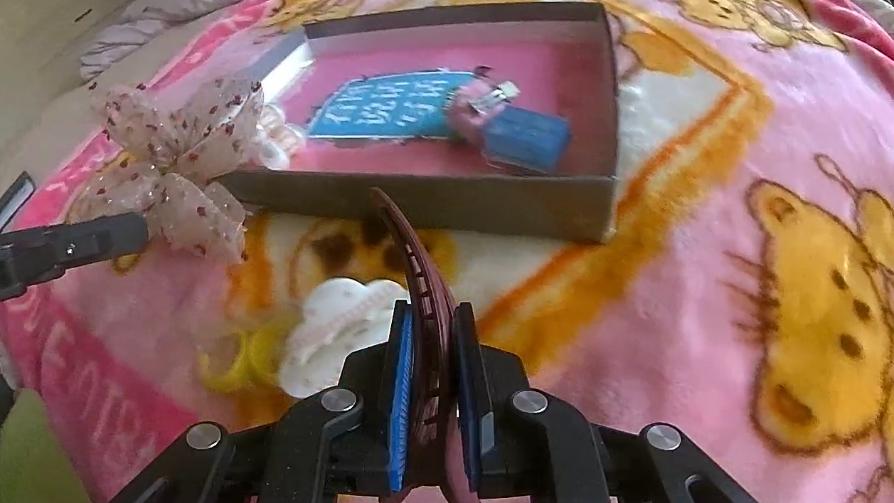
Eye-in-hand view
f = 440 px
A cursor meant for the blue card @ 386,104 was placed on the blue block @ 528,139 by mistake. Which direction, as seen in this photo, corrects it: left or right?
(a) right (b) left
b
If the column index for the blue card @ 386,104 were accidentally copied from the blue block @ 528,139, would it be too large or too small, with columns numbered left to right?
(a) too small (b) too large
b
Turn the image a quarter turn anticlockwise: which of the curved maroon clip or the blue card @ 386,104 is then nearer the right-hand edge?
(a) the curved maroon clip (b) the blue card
a
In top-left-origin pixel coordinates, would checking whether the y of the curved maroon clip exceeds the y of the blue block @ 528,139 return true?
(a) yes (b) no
a
